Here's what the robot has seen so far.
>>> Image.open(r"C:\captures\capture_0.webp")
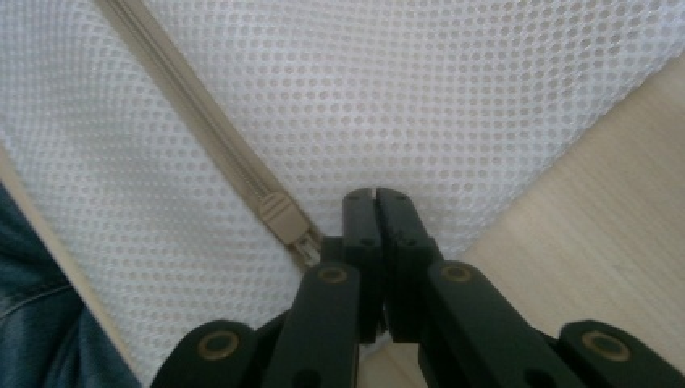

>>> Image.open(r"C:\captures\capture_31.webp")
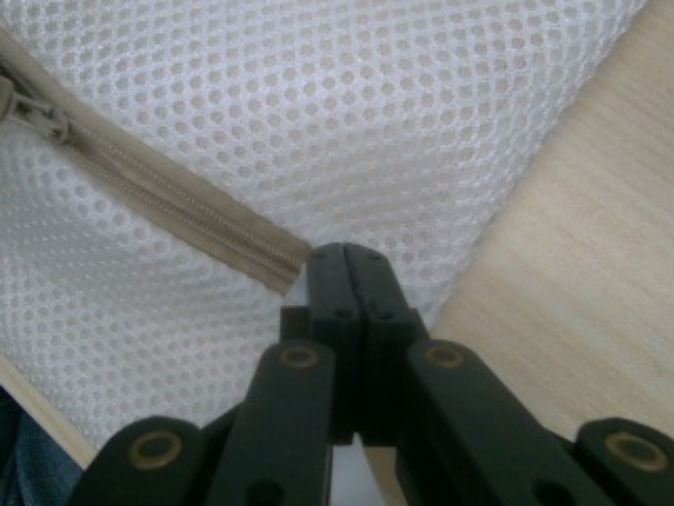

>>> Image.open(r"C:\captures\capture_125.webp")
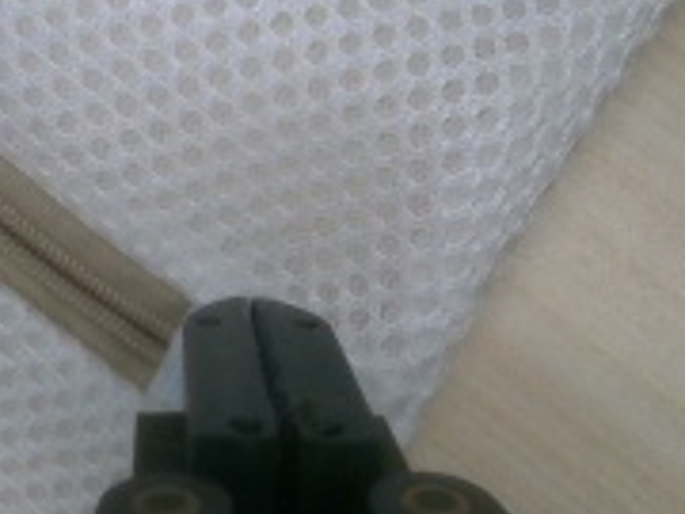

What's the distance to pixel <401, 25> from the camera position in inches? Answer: 4.3 inches.
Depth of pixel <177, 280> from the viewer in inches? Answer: 3.8 inches.
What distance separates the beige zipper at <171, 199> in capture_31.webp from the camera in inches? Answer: 4.3 inches.
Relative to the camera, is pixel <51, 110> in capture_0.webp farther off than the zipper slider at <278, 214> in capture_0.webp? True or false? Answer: True.
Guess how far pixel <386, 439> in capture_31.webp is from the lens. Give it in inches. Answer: 2.9 inches.
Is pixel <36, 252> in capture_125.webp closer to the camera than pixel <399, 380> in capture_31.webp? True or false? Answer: False.
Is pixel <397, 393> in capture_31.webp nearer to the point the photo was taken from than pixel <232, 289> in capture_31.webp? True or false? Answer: True.
